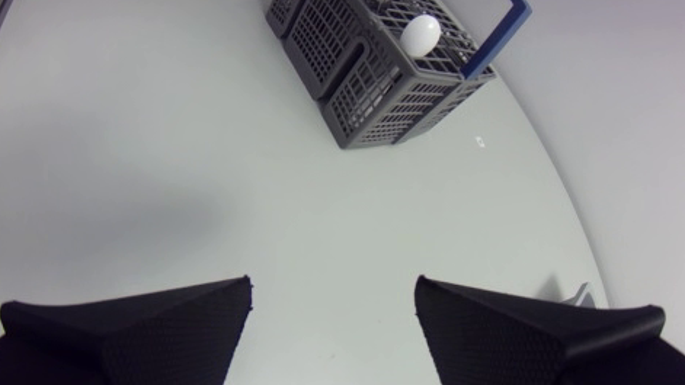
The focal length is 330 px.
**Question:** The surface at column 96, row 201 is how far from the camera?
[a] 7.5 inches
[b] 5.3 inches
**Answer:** [a] 7.5 inches

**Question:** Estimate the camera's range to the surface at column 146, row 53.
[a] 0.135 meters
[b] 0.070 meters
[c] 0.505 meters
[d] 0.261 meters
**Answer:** [d] 0.261 meters

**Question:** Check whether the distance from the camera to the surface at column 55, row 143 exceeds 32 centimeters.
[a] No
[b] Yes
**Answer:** [a] No

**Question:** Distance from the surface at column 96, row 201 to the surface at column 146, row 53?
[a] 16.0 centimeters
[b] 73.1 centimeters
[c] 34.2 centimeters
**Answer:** [a] 16.0 centimeters

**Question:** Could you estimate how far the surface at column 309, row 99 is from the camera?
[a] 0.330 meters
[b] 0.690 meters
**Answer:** [a] 0.330 meters

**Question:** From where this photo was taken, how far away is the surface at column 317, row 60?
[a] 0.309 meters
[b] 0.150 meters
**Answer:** [a] 0.309 meters

